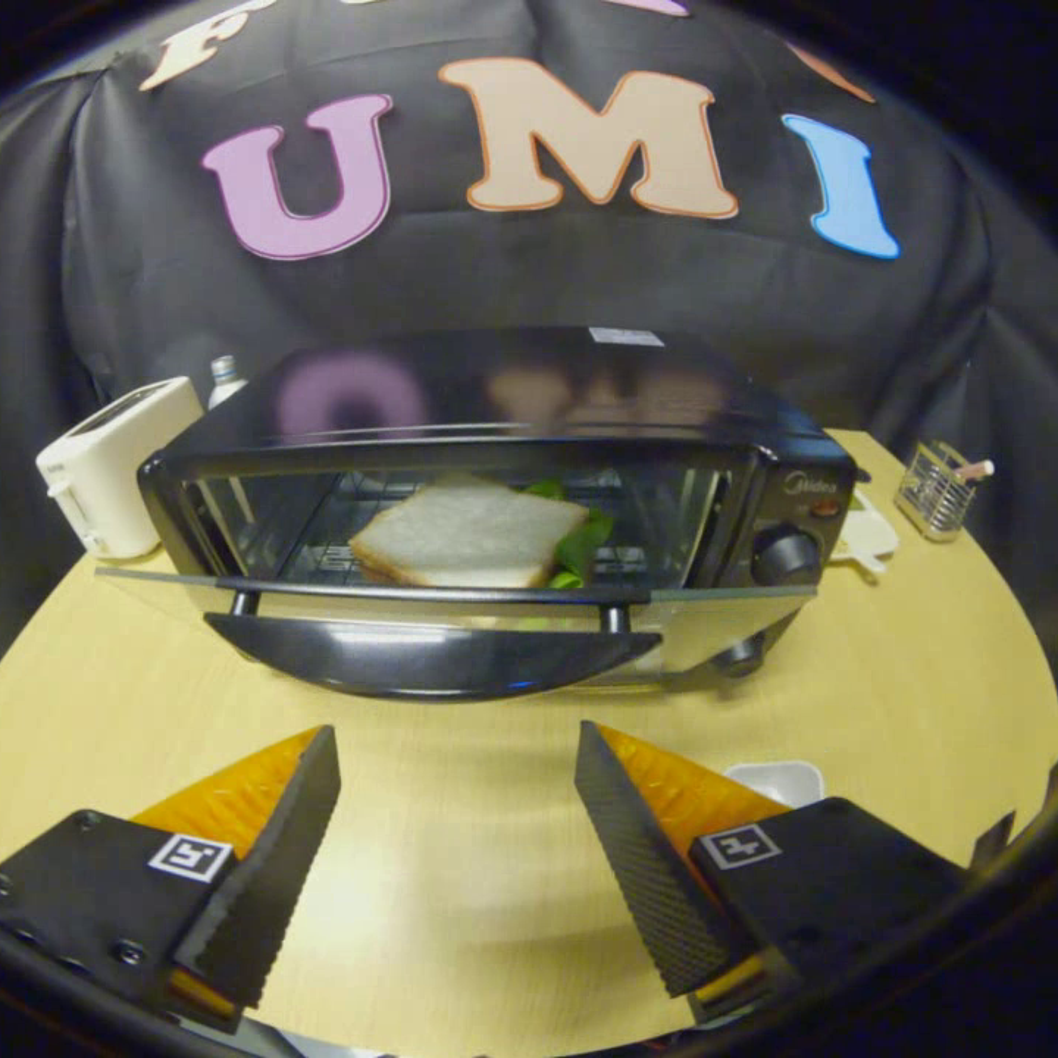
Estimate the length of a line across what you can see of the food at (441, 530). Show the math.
True span ~ 11.8 cm
Edge pixels: (361, 529), (571, 533)
Span in pixels = sqrt((571 - 361)**2 + (533 - 529)**2) = 210 px
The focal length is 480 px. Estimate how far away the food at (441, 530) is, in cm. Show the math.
Distance from the camera = focal length * true span / span in pixels = 480 * 11.8 / 210 = 27.0 cm
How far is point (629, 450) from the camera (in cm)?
17.1
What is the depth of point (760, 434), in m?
0.169
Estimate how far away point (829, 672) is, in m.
0.266
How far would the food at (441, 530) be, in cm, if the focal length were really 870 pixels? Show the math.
Distance from the camera = focal length * true span / span in pixels = 870 * 11.8 / 210 = 48.9 cm
